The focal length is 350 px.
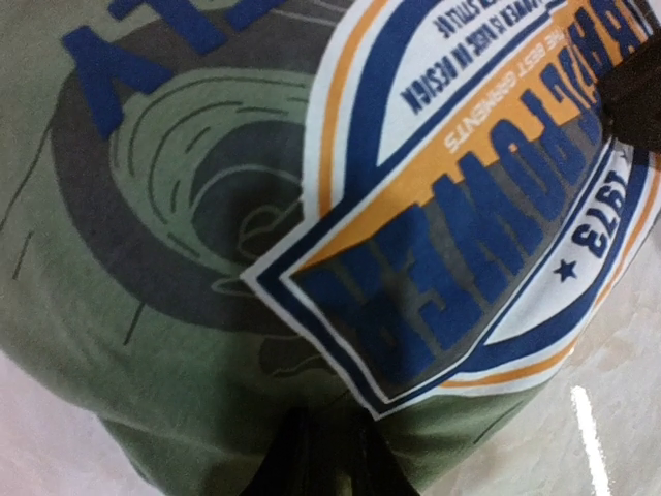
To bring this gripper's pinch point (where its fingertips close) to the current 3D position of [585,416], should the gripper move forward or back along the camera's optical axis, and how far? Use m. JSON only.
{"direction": "forward", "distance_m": 0.028}

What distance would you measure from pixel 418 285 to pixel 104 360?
7.6 cm

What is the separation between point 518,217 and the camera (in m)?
0.08

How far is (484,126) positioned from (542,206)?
0.091 ft

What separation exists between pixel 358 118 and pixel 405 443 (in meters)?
0.09

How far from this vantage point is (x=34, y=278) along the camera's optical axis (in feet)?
0.21

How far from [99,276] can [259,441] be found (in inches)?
2.23

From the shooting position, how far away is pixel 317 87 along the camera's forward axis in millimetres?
72

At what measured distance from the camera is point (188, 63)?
0.216 ft

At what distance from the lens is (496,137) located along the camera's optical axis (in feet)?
0.27

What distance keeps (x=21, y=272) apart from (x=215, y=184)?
5.5 cm

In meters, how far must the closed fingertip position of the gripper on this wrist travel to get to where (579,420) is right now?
0.12

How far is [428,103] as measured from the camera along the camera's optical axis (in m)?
0.08

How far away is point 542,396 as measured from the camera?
118 millimetres

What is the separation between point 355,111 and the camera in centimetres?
7.3

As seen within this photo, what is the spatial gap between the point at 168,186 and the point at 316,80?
0.128 feet

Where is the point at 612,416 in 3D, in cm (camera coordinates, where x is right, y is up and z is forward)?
(14.6, -8.9, 12.3)

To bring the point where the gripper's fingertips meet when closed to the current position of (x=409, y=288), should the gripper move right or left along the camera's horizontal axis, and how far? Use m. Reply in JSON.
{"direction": "right", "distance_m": 0.019}

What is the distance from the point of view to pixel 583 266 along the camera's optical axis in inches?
3.37

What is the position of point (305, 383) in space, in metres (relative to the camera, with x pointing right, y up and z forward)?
(-0.006, -0.035, 0.082)

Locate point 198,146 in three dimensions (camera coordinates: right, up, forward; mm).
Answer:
(-27, 20, 68)

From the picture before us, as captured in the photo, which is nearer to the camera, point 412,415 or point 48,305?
point 48,305

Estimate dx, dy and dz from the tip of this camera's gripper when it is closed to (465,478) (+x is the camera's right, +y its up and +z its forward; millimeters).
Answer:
(56, -44, 21)

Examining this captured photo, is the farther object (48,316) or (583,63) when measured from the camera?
(583,63)

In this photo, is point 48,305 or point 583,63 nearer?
point 48,305
